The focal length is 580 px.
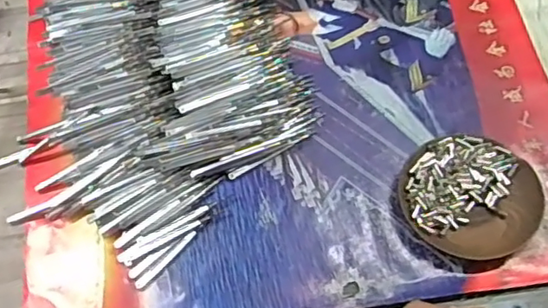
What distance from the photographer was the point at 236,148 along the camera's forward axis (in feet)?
1.732

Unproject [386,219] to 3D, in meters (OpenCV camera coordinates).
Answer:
(0.097, 0.058, 0.516)

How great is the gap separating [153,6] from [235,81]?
0.120 m

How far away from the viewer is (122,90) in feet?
1.751

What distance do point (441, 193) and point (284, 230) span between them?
0.139m

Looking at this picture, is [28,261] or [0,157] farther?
[0,157]

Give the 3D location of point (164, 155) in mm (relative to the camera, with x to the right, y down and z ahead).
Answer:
(-100, 2, 520)

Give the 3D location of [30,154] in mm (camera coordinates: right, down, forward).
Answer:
(-229, 1, 530)

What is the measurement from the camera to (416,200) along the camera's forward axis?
0.507m

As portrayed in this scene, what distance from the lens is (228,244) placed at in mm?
500

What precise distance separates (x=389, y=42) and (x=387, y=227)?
198mm

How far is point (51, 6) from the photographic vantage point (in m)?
0.584

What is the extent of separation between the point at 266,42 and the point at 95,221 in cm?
24.0

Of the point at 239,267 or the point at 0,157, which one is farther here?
the point at 0,157

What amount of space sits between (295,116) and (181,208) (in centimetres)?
14.0

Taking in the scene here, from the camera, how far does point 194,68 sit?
55.0 cm

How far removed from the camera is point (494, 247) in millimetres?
499

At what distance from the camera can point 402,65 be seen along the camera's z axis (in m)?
0.589

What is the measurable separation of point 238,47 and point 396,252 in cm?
24.2

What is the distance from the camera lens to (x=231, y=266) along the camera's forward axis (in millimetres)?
490
